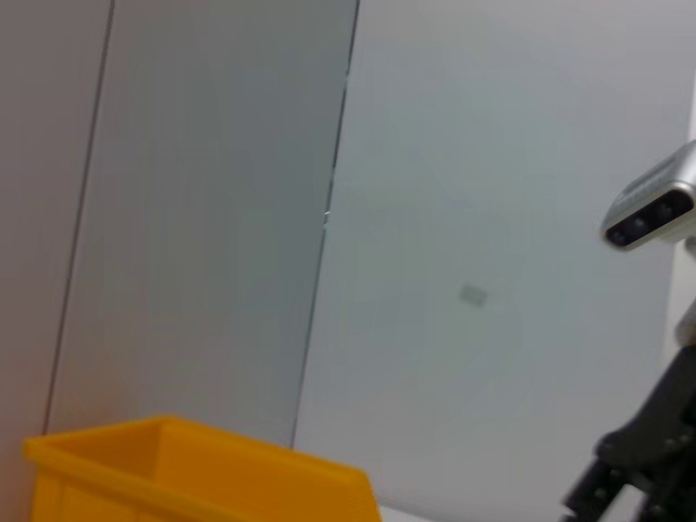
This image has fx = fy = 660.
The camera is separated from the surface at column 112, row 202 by 49.3 centimetres.
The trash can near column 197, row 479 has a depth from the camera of 51.4 centimetres.
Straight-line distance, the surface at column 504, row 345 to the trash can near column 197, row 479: 38.6 centimetres.
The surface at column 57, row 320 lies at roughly 45.8 centimetres from the camera.
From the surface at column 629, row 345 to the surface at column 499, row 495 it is 21.6 centimetres.
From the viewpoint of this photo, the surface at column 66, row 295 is 46.4 centimetres away.
